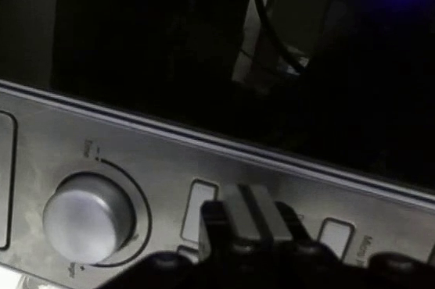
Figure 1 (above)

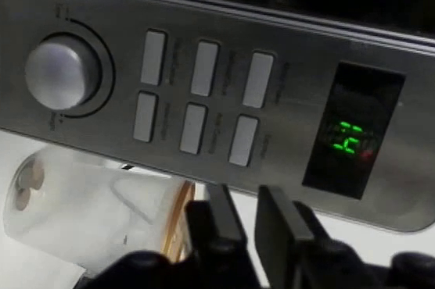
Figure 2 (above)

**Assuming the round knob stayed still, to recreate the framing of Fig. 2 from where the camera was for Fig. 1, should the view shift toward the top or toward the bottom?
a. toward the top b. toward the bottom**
b.

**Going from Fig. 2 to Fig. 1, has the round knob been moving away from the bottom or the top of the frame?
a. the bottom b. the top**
b.

